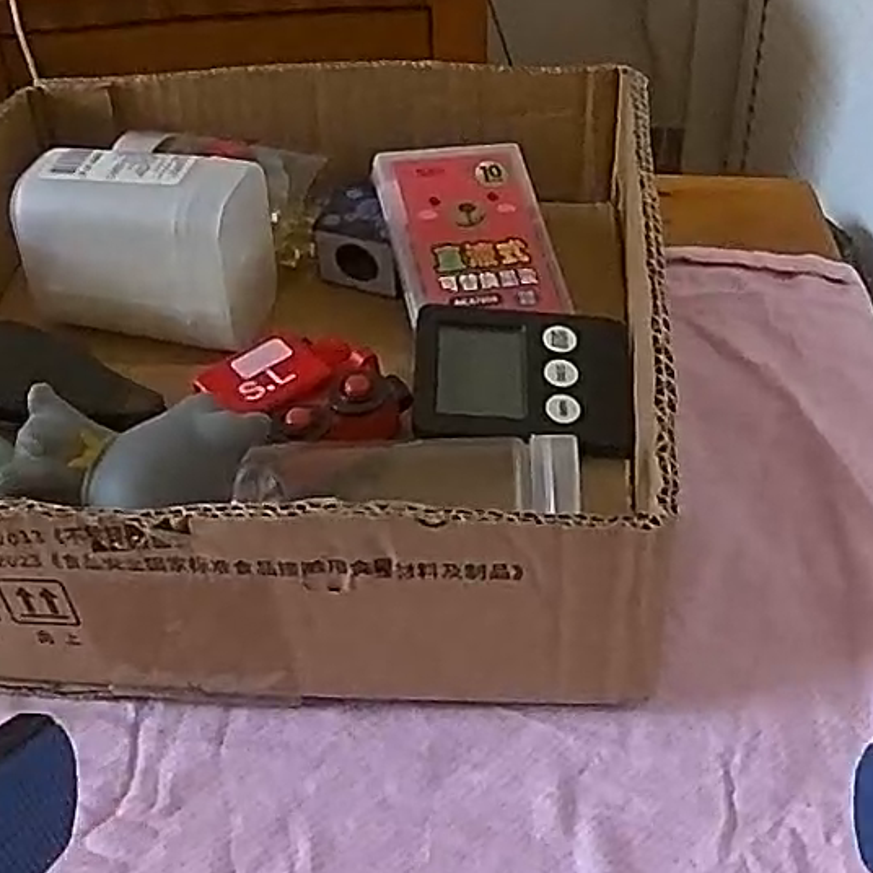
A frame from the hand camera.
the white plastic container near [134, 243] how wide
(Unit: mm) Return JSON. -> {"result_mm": 63}
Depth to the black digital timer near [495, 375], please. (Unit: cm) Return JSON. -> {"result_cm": 37.3}
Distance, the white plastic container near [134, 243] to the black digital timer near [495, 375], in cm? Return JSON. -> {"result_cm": 12.8}
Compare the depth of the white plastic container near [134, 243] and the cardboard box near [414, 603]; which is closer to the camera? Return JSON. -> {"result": "cardboard box"}
